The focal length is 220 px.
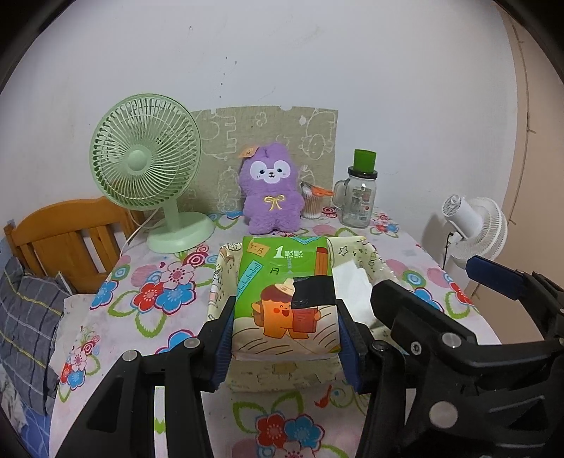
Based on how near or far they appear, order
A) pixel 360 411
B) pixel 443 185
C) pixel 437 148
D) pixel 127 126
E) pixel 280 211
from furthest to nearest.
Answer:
1. pixel 443 185
2. pixel 437 148
3. pixel 280 211
4. pixel 127 126
5. pixel 360 411

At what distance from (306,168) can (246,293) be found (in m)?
0.520

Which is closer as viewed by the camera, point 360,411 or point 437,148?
point 360,411

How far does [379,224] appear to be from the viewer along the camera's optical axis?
0.535 meters

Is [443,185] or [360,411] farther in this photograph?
[443,185]

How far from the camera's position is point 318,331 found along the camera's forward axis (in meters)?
0.096

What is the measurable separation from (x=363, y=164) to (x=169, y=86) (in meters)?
0.515

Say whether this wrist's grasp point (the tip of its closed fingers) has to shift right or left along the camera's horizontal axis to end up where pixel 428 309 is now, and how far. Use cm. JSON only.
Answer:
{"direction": "right", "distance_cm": 5.2}

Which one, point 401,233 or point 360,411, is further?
point 401,233

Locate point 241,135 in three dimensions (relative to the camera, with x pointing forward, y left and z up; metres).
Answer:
(0.488, 0.108, 0.280)

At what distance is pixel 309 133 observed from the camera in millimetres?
510

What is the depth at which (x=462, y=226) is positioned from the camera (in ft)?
1.803

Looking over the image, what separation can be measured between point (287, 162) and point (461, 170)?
0.733 meters

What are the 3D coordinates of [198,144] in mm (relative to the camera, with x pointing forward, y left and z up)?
(319, 146, 174)

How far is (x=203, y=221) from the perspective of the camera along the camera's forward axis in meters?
0.494

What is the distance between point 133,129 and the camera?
0.809ft

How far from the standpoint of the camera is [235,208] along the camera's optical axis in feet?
1.938

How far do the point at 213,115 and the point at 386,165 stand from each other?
0.517 meters

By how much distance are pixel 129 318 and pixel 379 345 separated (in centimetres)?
35.2

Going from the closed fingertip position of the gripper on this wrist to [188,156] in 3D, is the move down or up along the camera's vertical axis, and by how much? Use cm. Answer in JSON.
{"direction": "up", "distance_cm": 18.7}

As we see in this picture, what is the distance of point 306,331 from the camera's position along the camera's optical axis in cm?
9.5

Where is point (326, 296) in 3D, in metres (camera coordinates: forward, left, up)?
(0.108, -0.021, -0.026)

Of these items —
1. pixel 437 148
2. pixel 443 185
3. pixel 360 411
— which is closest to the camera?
pixel 360 411

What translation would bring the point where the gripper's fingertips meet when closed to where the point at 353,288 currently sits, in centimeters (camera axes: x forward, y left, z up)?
(7.1, -6.7, -0.6)

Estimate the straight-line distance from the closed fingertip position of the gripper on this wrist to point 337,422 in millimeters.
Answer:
163

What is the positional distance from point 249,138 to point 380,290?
1.701 ft

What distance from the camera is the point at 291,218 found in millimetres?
477
